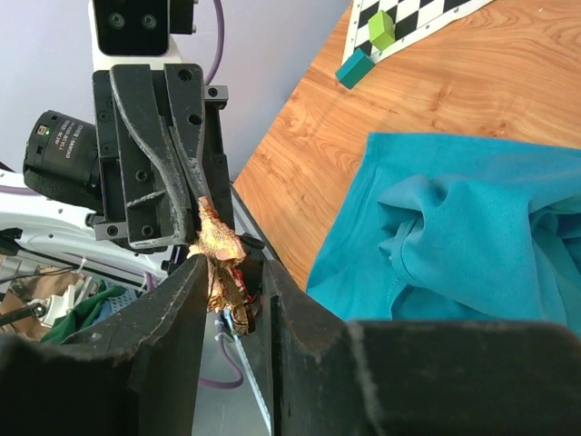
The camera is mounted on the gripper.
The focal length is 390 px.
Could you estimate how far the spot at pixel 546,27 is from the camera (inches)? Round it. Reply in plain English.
Its depth is about 16 in.
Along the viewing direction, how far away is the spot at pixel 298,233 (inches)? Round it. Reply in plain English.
About 22 in.
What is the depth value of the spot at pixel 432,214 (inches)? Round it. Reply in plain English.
Maybe 10 in.
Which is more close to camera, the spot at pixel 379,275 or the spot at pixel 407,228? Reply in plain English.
Closer: the spot at pixel 407,228
